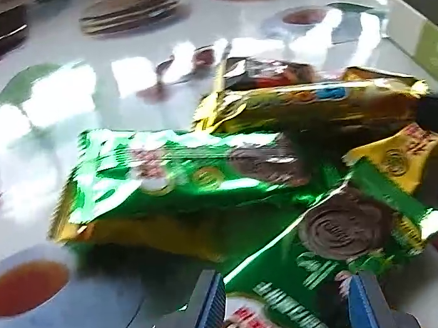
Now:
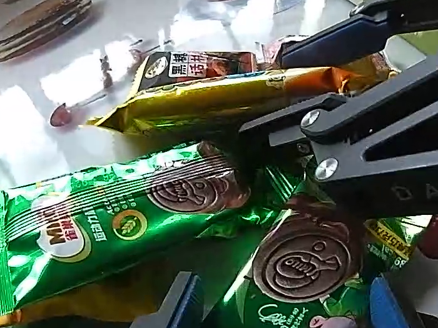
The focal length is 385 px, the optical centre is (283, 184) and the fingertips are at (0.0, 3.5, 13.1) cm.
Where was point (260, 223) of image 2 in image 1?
[306, 203]
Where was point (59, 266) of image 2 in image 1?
[141, 196]
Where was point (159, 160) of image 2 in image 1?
[240, 138]
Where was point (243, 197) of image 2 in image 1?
[304, 179]
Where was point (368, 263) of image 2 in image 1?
[390, 243]
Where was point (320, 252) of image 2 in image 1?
[354, 225]
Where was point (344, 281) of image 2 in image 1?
[369, 251]
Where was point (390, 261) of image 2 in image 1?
[406, 249]
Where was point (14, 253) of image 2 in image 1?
[103, 178]
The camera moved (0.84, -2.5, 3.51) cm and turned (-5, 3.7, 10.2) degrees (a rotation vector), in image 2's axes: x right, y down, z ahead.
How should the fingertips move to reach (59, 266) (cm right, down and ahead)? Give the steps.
Same point in image 1: (141, 196)
Lens distortion: too large to triangulate
Depth ≈ 11.2 cm
Right of the camera ≈ -7.6 cm
Down from the camera ≈ 2.8 cm
From the fingertips = (right, down, depth) - fingertips = (-7.6, 2.8, 11.2) - (0.0, 3.5, 13.1) = (-7.6, -0.7, -1.9) cm
Between the fingers? no
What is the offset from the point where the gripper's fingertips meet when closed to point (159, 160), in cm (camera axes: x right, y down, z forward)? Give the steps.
Same point in image 1: (240, 138)
Lens distortion: small
Without the rotation = (240, 138) rotated by (5, -3.7, -10.2) degrees = (203, 114)
Disparity in y = 114 - 160 = -46 px
Pixels from centre = 114 - 184 = -70 px
Depth = (focal length × move down - pixels from centre × move ahead) / disparity = (385 × (-2.5) - (-70) × 3.51) / (-46) = (-962.5 - (-245.7)) / (-46) = -716.8 / (-46) = 15.6 cm
Right of the camera ≈ -5.2 cm
Down from the camera ≈ -1.0 cm
From the fingertips = (right, down, depth) - fingertips = (-5.2, -1.0, 15.6) - (0.0, 3.5, 13.1) = (-5.2, -4.5, 2.5) cm
Between the fingers? no
